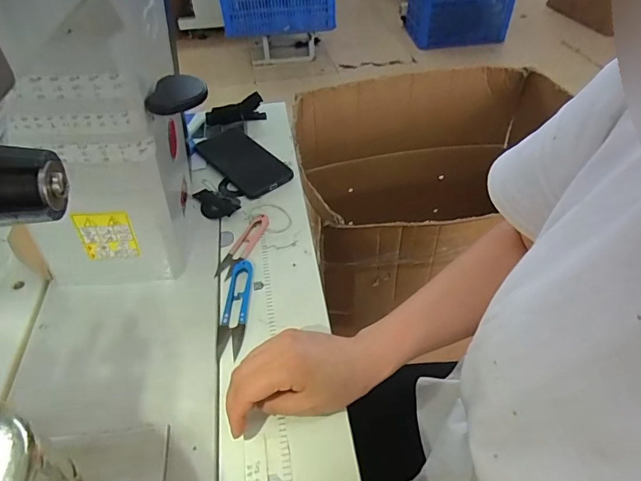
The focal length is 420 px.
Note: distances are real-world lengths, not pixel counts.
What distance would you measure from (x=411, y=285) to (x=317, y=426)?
1.612 ft

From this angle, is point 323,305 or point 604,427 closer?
point 604,427

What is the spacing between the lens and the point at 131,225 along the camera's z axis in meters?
0.40

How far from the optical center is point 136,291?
450 millimetres

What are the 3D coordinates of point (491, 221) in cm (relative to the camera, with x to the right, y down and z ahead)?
(28.9, -3.2, 70.7)

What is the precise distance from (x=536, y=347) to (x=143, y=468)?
30.1cm

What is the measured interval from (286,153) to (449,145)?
2.593 feet

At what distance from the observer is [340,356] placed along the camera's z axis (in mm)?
349

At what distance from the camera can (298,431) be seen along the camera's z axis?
1.172ft

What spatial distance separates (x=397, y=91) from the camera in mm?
1092

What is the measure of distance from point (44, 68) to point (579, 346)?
38.2 cm

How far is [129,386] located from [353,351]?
0.21 m

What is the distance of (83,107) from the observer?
0.31 metres

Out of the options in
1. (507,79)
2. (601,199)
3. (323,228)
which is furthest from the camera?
(507,79)

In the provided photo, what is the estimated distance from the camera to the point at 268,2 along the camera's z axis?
7.461 ft

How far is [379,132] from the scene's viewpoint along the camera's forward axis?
1.19 meters

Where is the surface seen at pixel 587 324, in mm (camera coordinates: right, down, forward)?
(148, 47, 232)

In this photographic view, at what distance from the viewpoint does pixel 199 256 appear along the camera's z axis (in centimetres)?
48.7

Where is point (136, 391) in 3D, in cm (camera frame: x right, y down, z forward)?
(-16.6, 13.7, 37.8)

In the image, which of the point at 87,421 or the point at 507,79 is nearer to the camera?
the point at 87,421

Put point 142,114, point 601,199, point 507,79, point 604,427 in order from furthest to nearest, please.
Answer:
point 507,79 > point 142,114 > point 601,199 > point 604,427

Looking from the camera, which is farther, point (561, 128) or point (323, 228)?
point (323, 228)

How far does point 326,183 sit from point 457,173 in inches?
16.82
